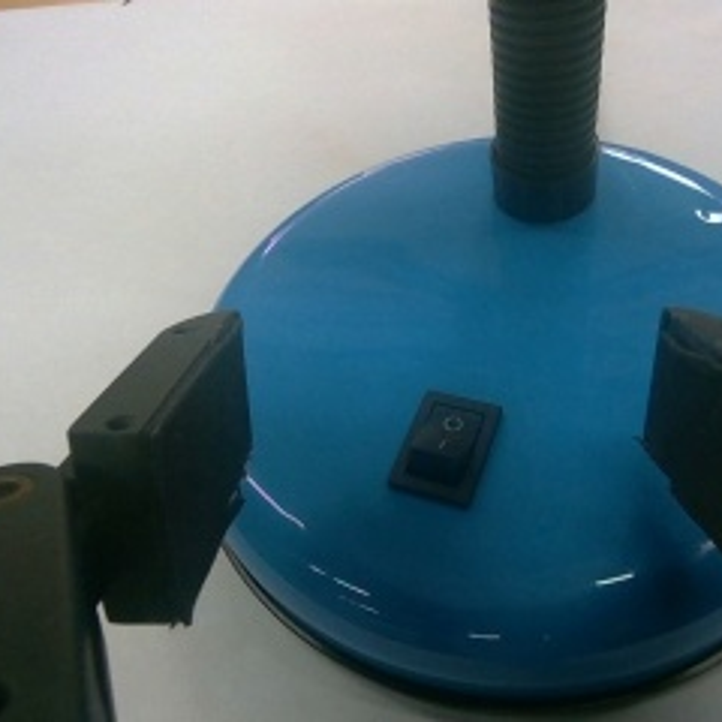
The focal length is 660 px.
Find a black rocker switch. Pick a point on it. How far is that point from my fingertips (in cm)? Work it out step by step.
Where the fingertips would meet: at (453, 398), depth ≈ 11.2 cm
Black rocker switch: at (443, 449), depth ≈ 11.7 cm
Ahead = object depth − fingertip depth = 11.7 − 11.2 = 0.5 cm
Right of the fingertips ≈ -0.1 cm
Down from the fingertips ≈ 0.9 cm
Total distance = √(ahead² + right² + down²) = √(0.5² + (-0.1)² + 0.9²) = 1.0 cm
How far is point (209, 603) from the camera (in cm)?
13.4
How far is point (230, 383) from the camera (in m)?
0.093
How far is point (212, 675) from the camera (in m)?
0.125
